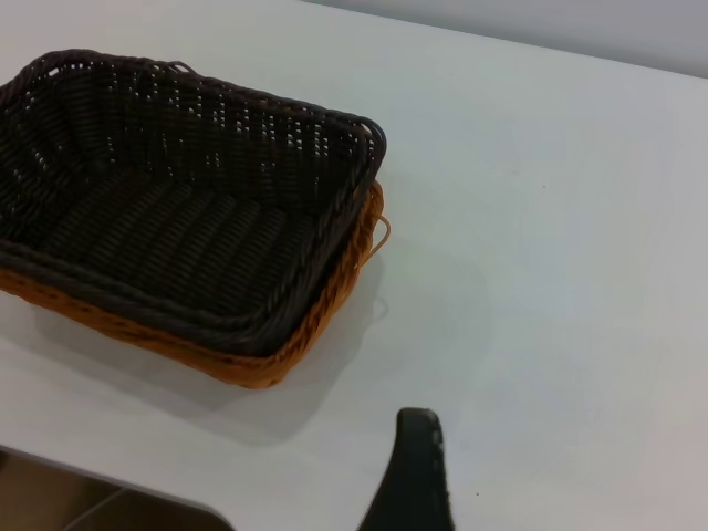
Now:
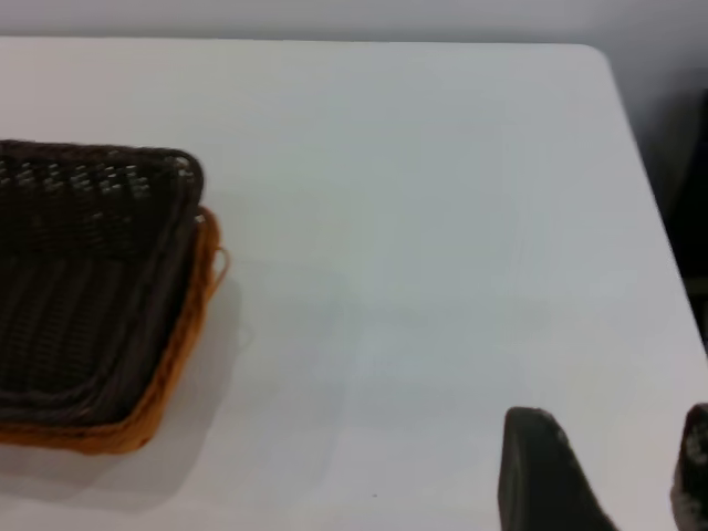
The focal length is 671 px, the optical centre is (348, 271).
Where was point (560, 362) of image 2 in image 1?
[698, 415]
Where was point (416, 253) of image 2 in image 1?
[567, 270]
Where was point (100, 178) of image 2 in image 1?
[287, 131]
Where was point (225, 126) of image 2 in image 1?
[400, 106]
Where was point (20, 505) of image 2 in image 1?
[152, 410]
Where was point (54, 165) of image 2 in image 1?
[247, 110]
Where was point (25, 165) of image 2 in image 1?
[222, 105]
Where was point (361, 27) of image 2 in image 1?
[553, 35]
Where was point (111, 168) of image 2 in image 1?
[298, 124]
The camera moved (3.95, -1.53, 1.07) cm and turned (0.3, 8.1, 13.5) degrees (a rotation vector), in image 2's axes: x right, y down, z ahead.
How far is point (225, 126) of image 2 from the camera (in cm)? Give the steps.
In image 1: (400, 106)
Lens distortion: small
With the camera's turn undone = (400, 106) rotated by (-0.3, -8.1, -13.5) degrees = (266, 113)
Shift in x = 266 - 225 = 41 px
Pixels from centre = 266 - 348 = -82 px
Depth = (focal length * move right - pixels from centre * move ahead) / shift = (671 * 3.95 - (-82) * 1.07) / 41 = (2650.45 - (-87.74)) / 41 = 2738.19 / 41 = 66.8 cm
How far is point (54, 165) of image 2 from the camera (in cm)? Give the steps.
In image 1: (247, 110)
Lens distortion: small
With the camera's turn undone = (247, 110) rotated by (-0.3, -8.1, -13.5) degrees = (112, 148)
Shift in x = 112 - 54 = 58 px
Pixels from centre = 112 - 348 = -236 px
Depth = (focal length * move right - pixels from centre * move ahead) / shift = (671 * 3.95 - (-236) * 1.07) / 58 = (2650.45 - (-252.52)) / 58 = 2902.97 / 58 = 50.1 cm
